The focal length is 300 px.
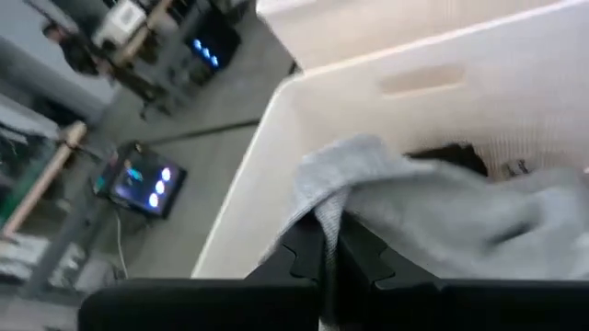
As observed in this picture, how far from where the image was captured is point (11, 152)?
230.6 centimetres

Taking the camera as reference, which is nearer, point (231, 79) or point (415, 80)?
point (415, 80)

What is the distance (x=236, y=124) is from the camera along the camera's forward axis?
262.6cm

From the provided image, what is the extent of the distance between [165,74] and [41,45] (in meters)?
1.748

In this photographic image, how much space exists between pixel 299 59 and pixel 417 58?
0.671ft

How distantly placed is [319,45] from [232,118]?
242.6cm

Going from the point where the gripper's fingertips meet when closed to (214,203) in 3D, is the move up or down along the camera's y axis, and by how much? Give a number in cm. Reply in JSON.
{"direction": "down", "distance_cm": 24.3}

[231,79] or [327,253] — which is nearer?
[327,253]

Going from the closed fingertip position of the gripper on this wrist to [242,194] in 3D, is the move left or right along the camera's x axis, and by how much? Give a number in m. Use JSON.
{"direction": "left", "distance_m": 0.064}

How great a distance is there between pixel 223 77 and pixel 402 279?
3521 millimetres

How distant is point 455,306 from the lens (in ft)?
0.117

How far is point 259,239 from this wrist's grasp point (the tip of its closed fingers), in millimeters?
207

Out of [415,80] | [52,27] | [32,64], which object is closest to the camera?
[415,80]

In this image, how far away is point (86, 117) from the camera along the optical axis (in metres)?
4.388

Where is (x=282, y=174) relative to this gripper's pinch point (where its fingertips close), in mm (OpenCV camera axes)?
(-26, -13, 220)

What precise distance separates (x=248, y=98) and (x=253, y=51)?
2.576 ft

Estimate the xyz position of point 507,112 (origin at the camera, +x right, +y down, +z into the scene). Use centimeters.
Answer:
(18.9, -5.0, 26.5)

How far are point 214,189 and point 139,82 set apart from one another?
187.5 centimetres

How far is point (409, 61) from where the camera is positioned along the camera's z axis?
258 millimetres

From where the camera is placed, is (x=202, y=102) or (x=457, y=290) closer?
(x=457, y=290)

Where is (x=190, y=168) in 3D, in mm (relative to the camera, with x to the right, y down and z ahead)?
(-967, 4, 2709)

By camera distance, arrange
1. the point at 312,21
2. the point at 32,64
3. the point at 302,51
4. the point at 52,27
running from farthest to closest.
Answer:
the point at 32,64
the point at 52,27
the point at 302,51
the point at 312,21

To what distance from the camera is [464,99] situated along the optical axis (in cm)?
26.9

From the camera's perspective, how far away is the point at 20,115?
150.88 inches

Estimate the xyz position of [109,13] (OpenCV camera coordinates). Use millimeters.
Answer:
(-1767, -1456, 2766)

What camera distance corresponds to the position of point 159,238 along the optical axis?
2.420 metres

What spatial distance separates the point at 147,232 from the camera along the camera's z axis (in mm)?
2583
